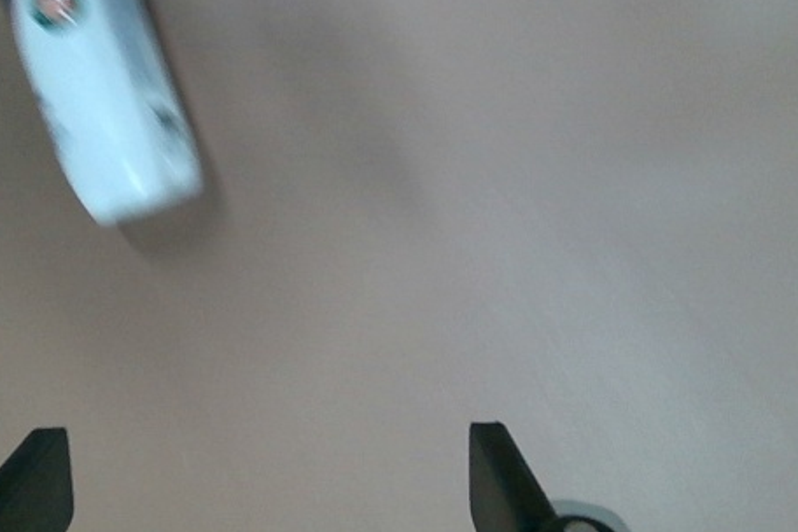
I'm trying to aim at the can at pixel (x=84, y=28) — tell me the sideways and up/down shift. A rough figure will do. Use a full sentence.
To aim the arm at the can at pixel (x=84, y=28), jog it 11cm to the left and 12cm up.

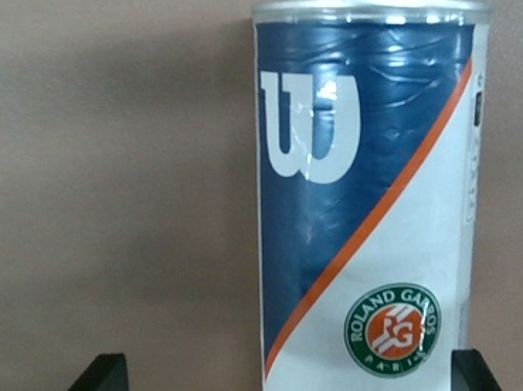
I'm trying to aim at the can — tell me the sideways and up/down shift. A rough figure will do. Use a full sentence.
To aim the arm at the can, jog it 2cm to the right and 4cm up.

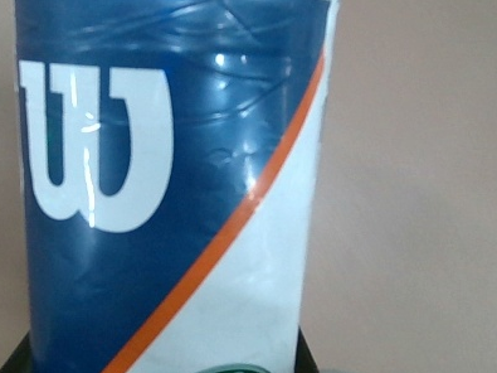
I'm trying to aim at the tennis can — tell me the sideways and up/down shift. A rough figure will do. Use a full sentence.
To aim the arm at the tennis can, jog it 1cm to the right and 6cm up.

